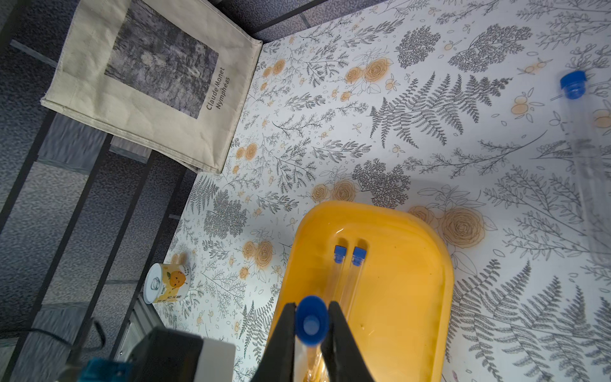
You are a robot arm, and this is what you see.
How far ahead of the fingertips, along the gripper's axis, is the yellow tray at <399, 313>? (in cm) 9.1
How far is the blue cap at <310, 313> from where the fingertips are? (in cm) 1.1
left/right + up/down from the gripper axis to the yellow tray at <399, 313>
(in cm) right 9.7, then down 12.4
